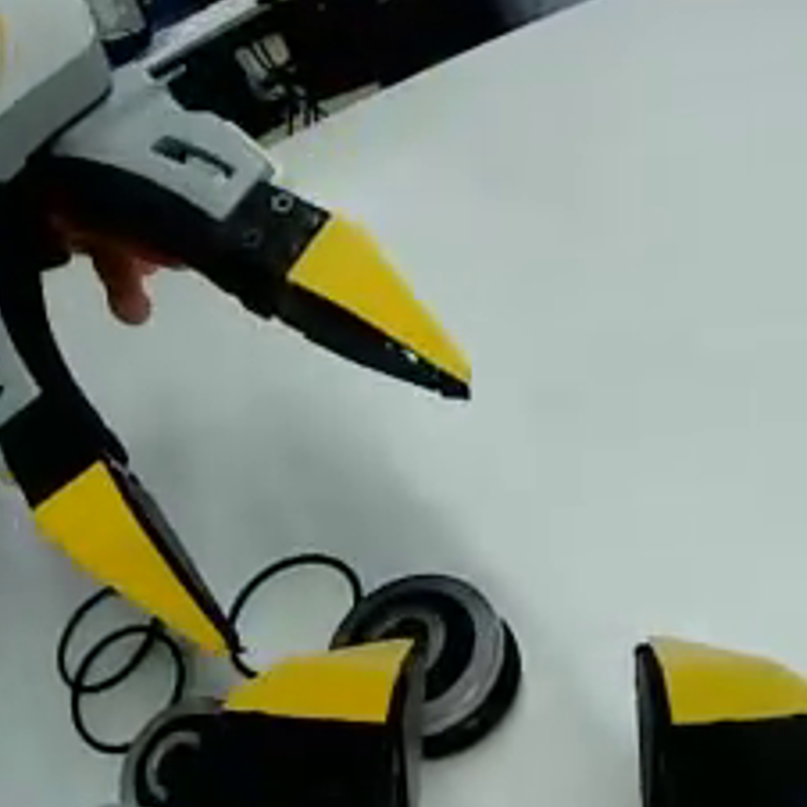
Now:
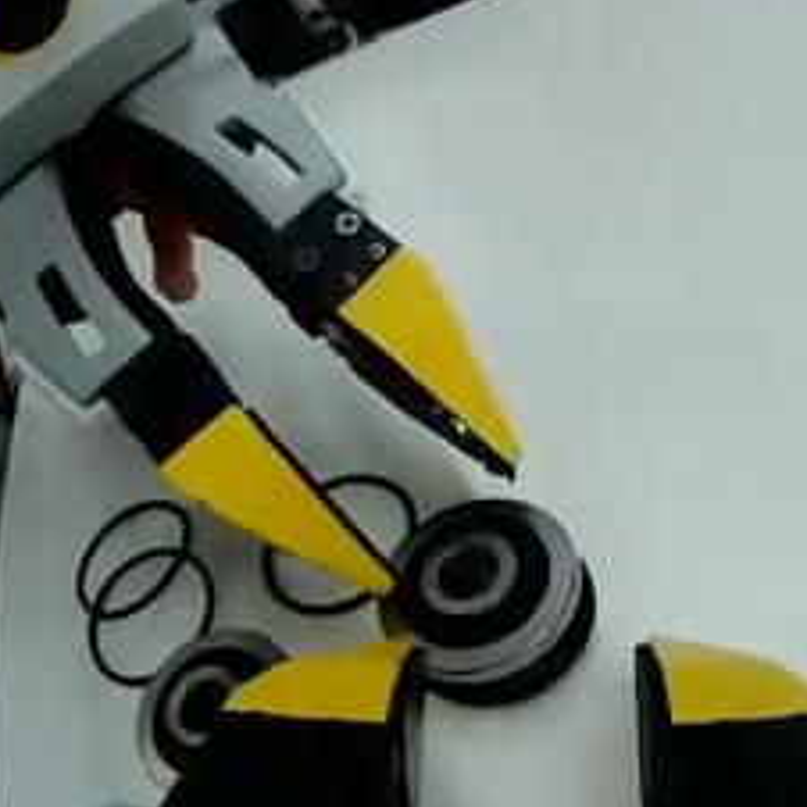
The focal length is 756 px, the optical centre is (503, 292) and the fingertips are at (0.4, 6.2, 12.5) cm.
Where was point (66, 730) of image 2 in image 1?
[52, 790]
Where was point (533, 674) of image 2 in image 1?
[467, 728]
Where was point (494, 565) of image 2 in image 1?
[426, 635]
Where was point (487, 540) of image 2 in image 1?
[421, 613]
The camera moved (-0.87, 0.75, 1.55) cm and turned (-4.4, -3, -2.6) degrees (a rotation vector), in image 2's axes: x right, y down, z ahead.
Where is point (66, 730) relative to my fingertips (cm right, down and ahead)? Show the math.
In image 1: (52, 790)
Lens distortion: too large to triangulate
Depth ≈ 14.7 cm
Right of the camera ≈ -11.3 cm
Down from the camera ≈ 11.4 cm
Offset = (right, down, depth) - fingertips = (-11.3, 11.4, 14.7) - (0.4, 6.2, 12.5) = (-11.7, 5.2, 2.2) cm
Would the fingertips close on that exact spot? no
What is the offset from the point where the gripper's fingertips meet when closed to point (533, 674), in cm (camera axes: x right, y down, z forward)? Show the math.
In image 1: (467, 728)
Lens distortion: too large to triangulate
Depth ≈ 12.8 cm
Right of the camera ≈ 0.6 cm
Down from the camera ≈ 7.1 cm
Offset = (right, down, depth) - fingertips = (0.6, 7.1, 12.8) - (0.4, 6.2, 12.5) = (0.2, 0.9, 0.3) cm
Would the fingertips close on that exact spot? yes
